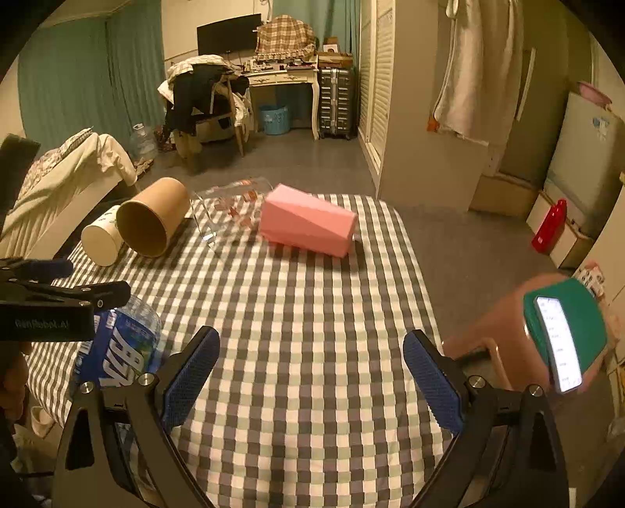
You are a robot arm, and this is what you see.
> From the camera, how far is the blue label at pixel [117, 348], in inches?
5.1 inches or so.
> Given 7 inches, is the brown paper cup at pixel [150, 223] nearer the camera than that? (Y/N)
N
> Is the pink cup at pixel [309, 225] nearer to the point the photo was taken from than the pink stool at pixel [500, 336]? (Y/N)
Y
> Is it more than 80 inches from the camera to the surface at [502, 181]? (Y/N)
N
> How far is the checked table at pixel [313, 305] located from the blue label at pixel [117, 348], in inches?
Approximately 7.1 inches.
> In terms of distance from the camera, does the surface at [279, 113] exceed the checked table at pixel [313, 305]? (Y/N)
Y
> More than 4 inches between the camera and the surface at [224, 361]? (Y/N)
Y
